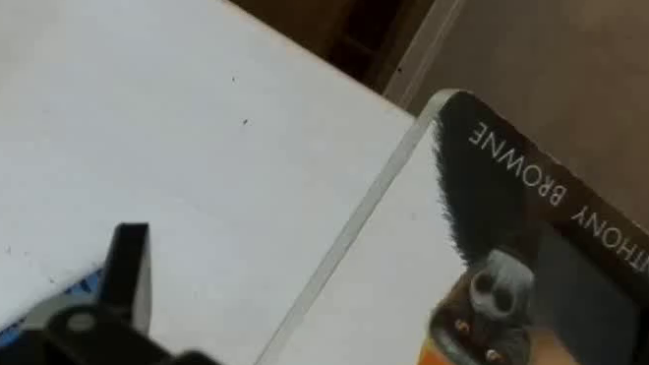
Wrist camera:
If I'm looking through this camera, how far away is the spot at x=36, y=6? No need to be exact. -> 248 millimetres.
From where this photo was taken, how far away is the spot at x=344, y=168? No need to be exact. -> 298 millimetres.
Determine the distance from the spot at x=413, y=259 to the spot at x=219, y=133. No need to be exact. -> 97 millimetres.
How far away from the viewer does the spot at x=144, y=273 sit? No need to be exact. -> 135 millimetres.
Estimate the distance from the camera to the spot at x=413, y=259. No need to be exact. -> 309 millimetres.
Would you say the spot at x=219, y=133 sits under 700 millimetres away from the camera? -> Yes.
